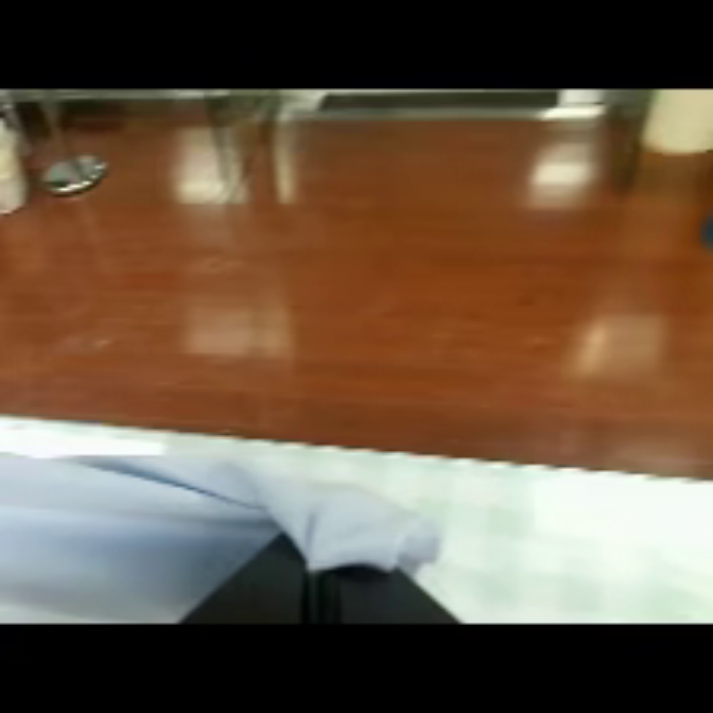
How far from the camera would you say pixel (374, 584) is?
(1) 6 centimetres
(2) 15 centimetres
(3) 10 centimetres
(2) 15 centimetres
